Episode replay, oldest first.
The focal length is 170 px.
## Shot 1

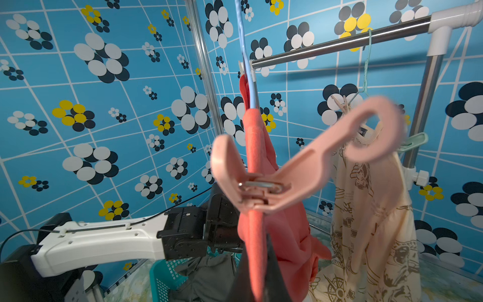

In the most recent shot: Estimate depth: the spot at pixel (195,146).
It's about 0.948 metres away.

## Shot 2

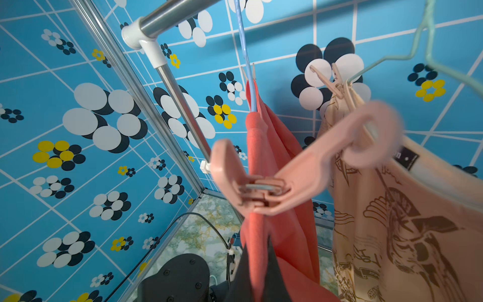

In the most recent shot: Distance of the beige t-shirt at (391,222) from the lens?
Maybe 0.195 metres.

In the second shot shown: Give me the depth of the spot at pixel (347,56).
The camera is 0.328 metres from the spot at pixel (347,56).

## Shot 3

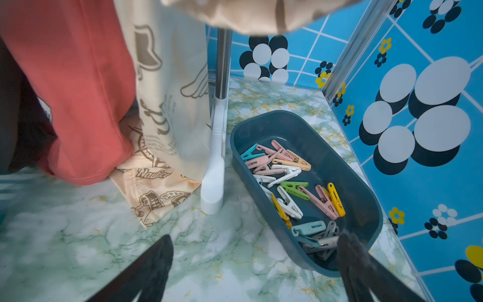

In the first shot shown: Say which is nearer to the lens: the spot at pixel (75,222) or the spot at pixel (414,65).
The spot at pixel (75,222) is in front.

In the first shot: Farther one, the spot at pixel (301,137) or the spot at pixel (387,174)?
the spot at pixel (301,137)

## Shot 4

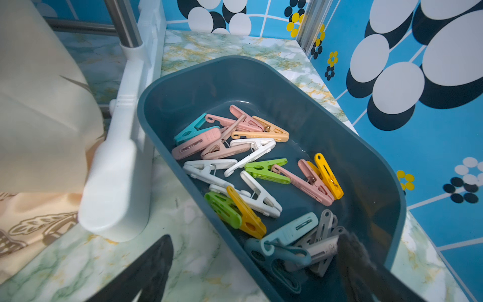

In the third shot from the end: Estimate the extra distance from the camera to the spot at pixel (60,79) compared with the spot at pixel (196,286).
Depth difference is 0.299 metres.

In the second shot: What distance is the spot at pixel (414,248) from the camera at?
Looks like 0.164 metres.

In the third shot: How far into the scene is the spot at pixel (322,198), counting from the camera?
It's 0.311 metres away.

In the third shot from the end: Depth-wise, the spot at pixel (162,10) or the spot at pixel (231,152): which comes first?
I'd say the spot at pixel (231,152).

